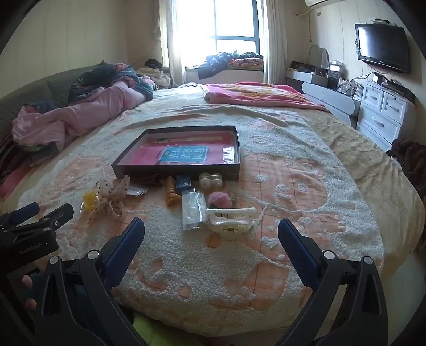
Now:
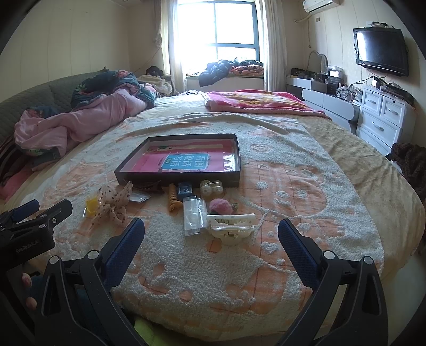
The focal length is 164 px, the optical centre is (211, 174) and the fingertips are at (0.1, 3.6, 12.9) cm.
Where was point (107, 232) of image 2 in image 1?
[105, 227]
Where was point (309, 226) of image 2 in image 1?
[310, 221]
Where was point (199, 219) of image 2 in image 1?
[198, 213]
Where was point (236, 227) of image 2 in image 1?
[236, 221]
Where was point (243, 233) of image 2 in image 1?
[243, 228]
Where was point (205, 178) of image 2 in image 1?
[204, 170]
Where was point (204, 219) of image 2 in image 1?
[203, 213]
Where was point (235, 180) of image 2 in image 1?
[235, 173]
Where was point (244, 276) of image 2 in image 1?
[244, 272]
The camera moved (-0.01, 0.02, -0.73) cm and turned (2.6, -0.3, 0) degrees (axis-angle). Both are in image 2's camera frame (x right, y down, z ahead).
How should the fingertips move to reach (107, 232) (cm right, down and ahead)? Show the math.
Match in image 1: (105, 227)
Lens distortion: too large to triangulate
Depth by eye ~ 23.9 cm
Right of the camera ~ -18.6 cm
Down from the camera ~ 10.5 cm
From the fingertips = (right, down, depth) - fingertips = (-18.6, 10.5, 23.9) - (0.1, 3.6, 12.9) = (-18.7, 6.9, 11.0) cm
Between the fingers? no
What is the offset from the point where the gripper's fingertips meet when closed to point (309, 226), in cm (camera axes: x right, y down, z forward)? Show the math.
Match in image 1: (310, 221)
Lens distortion: too large to triangulate
Depth by eye ~ 23.5 cm
Right of the camera ~ 16.8 cm
Down from the camera ~ 8.9 cm
From the fingertips = (right, down, depth) - fingertips = (16.8, 8.9, 23.5) - (0.1, 3.6, 12.9) = (16.7, 5.3, 10.6) cm
Between the fingers? no
